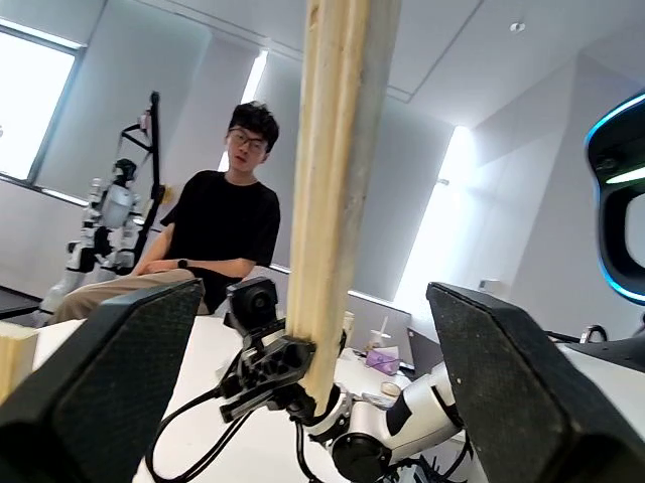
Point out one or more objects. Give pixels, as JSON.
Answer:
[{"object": "raised leg", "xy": [343, 182]}]

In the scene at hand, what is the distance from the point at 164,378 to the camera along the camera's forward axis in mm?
77

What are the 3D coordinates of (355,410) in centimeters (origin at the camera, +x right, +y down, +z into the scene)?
(4.0, 17.7, 36.8)

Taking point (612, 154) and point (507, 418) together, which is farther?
point (612, 154)

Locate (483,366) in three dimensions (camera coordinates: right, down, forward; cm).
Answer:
(3.6, 2.3, 6.8)

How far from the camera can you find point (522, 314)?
0.222 ft

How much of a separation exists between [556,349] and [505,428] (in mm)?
18

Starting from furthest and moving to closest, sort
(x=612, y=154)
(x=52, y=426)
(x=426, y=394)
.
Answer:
1. (x=426, y=394)
2. (x=612, y=154)
3. (x=52, y=426)

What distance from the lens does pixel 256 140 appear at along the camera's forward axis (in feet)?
3.676

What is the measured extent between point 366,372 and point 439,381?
2.717 feet

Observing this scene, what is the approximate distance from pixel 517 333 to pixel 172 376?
84mm

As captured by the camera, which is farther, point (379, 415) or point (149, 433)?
point (379, 415)

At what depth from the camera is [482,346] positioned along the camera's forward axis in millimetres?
69

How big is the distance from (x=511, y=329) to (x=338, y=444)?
344mm

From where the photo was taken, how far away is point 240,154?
3.708 feet

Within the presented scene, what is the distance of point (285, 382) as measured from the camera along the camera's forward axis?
0.732ft

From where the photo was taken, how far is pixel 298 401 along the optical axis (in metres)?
0.250

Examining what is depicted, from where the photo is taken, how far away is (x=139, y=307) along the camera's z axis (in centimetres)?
6.7
